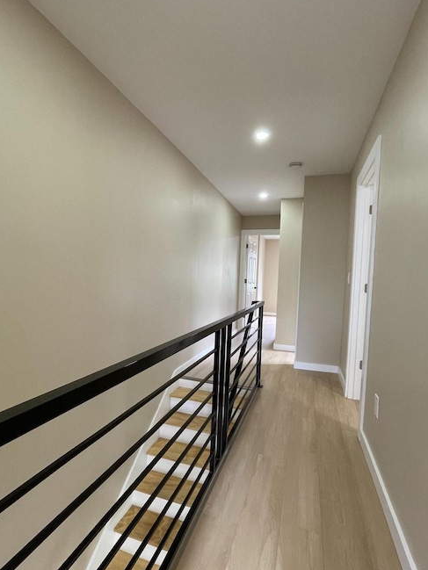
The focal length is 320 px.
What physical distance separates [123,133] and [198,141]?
994 millimetres

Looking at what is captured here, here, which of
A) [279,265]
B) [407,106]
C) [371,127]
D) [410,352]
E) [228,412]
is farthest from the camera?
[279,265]

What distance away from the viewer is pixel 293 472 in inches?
78.3

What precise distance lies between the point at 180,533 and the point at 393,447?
1072 mm

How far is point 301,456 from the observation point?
7.15 feet

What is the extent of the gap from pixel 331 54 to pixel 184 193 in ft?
6.22

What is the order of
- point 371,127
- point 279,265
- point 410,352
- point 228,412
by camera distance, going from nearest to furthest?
point 410,352 → point 228,412 → point 371,127 → point 279,265

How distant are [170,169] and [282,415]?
2.49 metres

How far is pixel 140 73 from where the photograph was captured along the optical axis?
2.04 meters

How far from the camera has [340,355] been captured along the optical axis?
3.99 m

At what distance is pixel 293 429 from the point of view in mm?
2571

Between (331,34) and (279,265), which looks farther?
(279,265)

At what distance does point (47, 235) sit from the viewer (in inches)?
64.4

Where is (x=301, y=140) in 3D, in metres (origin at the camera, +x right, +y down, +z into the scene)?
(0.79, -1.32, 3.02)

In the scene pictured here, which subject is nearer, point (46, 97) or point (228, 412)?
point (46, 97)

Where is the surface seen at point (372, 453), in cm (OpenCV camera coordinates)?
(96, 103, 201)

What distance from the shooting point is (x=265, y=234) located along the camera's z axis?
6.65 metres

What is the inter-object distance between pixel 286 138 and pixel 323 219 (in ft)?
4.61

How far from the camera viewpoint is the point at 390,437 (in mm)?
1638

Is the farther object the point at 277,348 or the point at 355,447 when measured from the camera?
the point at 277,348

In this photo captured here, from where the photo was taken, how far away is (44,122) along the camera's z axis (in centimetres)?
159

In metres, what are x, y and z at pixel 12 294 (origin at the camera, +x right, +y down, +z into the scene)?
(-0.94, 0.05, 1.44)

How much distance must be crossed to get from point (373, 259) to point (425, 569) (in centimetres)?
161
